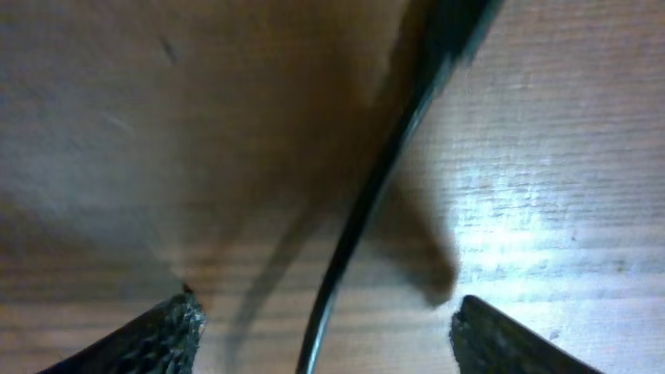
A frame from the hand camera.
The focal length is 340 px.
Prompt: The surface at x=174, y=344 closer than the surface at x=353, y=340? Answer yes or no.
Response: yes

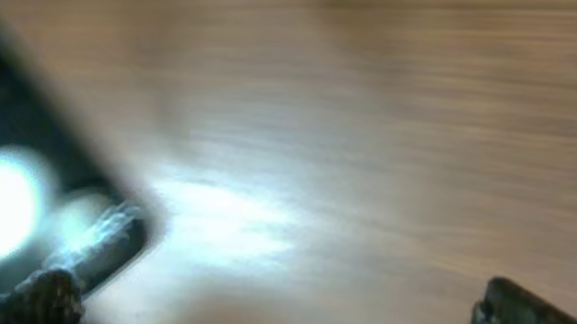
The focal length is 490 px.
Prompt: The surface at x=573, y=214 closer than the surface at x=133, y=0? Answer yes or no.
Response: yes

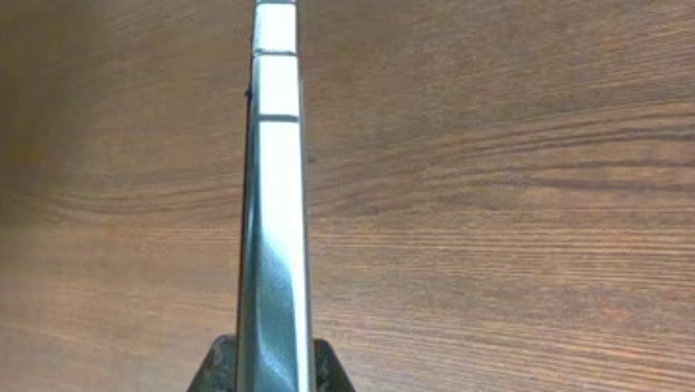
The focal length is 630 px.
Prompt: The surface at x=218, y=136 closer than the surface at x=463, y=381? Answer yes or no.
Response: no

